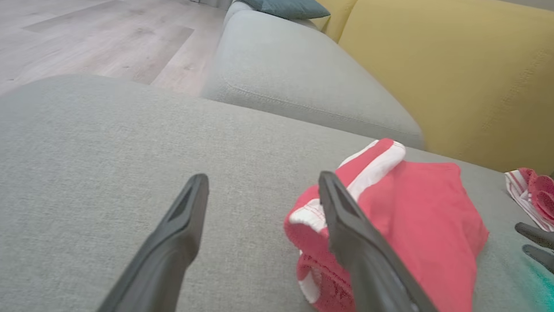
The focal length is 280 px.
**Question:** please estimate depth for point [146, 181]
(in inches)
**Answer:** 9.4 in

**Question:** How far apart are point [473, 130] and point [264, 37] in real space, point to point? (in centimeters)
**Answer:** 66.4 cm

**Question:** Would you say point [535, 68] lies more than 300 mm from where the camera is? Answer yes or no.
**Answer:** yes

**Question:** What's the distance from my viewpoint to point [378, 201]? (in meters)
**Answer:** 0.214 m

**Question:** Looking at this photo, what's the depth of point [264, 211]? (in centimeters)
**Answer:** 25.2 cm

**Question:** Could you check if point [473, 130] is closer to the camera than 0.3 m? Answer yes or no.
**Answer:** no

